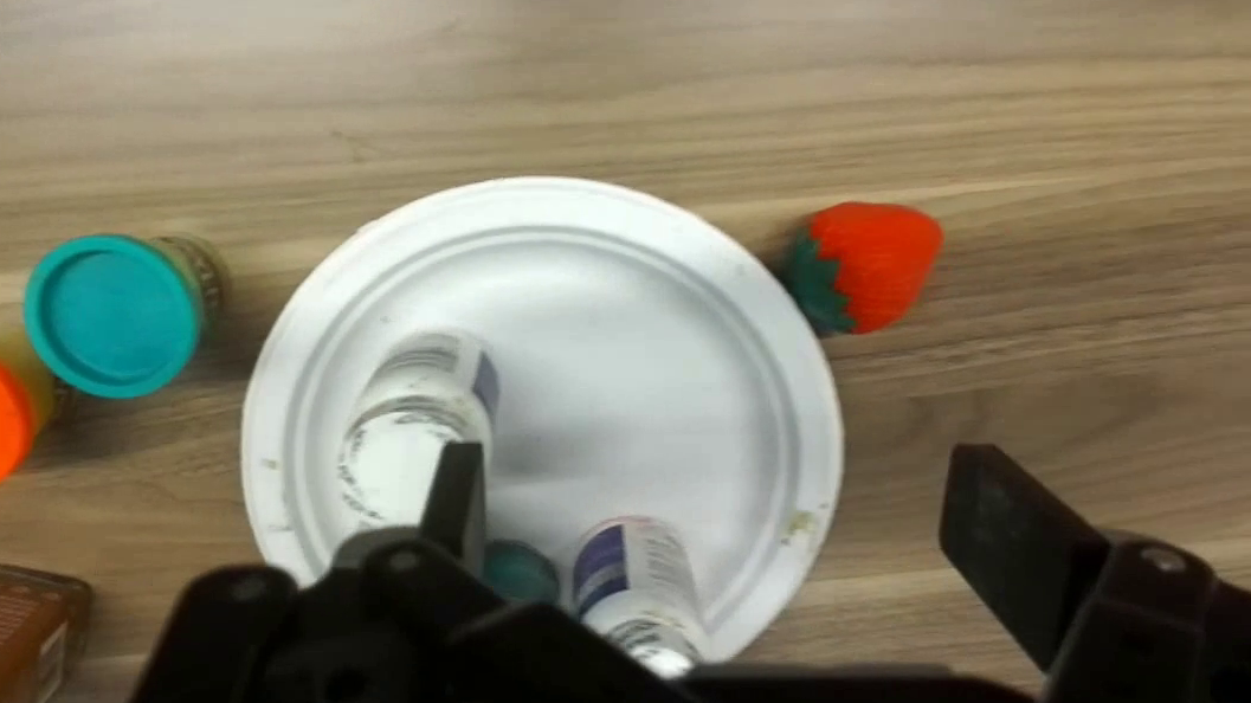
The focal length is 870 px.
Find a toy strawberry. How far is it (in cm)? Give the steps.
Pixel: (876, 268)
Edge pixels: (785, 268), (933, 268)
Span in pixels = 933 - 785 = 148 px
Real span ≈ 4.6 cm
Distance = focal length × real span / span in pixels = 870 × 4.6 / 148 = 27.0 cm
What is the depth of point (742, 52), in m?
0.296
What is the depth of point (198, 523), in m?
0.345
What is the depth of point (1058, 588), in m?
0.126
